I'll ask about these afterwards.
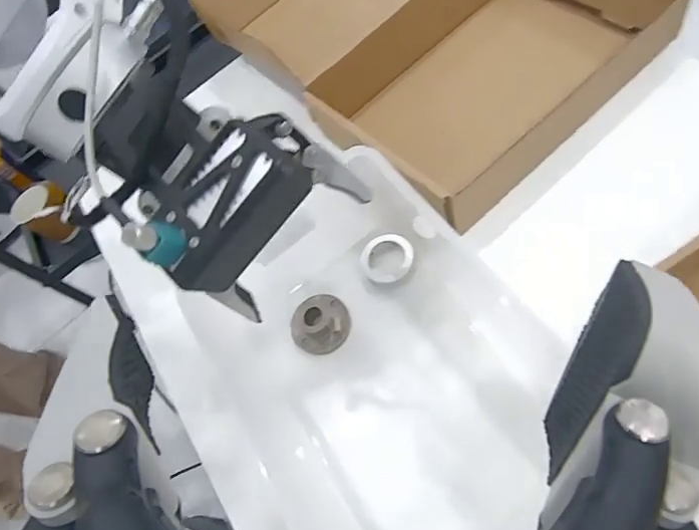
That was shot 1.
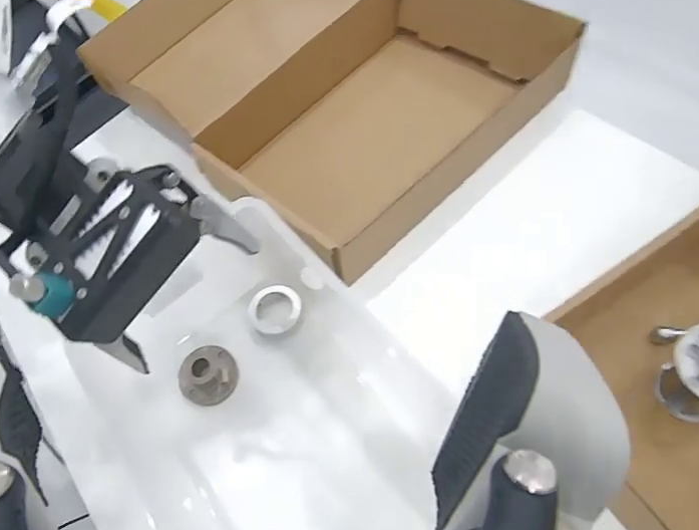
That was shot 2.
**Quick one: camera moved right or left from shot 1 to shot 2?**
right

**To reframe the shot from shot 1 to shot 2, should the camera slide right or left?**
right

